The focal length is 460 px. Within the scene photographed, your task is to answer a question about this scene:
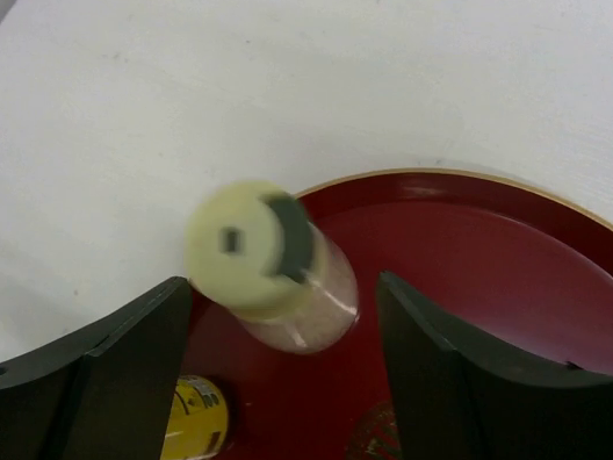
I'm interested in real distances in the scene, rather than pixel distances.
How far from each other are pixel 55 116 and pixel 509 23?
323 millimetres

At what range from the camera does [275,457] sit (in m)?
0.24

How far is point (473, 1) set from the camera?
300 millimetres

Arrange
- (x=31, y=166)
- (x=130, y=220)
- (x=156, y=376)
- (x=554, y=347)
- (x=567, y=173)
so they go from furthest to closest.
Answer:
(x=31, y=166) → (x=130, y=220) → (x=567, y=173) → (x=554, y=347) → (x=156, y=376)

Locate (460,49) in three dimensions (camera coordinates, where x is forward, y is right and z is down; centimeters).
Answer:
(29.1, 9.8, -11.5)

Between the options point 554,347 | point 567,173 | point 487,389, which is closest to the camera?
point 487,389

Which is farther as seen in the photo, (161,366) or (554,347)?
(554,347)

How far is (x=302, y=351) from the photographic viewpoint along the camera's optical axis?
23.6 centimetres

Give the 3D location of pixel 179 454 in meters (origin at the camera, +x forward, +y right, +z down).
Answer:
(0.184, -0.052, 0.091)

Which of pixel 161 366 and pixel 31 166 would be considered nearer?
pixel 161 366

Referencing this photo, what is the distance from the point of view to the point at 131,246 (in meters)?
0.29

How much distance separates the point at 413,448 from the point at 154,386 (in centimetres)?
6.4

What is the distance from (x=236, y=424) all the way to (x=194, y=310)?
0.07m

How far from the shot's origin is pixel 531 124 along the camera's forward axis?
26.9cm

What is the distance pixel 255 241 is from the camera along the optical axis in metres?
0.16

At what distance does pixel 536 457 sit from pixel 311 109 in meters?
0.26

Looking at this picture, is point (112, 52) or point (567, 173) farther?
point (112, 52)

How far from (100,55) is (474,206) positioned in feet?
0.96

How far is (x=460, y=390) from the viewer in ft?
0.24

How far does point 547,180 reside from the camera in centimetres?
25.8

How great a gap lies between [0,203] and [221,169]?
0.546ft

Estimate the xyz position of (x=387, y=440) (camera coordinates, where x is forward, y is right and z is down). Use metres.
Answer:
(0.230, 0.041, 0.106)

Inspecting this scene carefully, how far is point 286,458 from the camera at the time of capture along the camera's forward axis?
0.24 metres
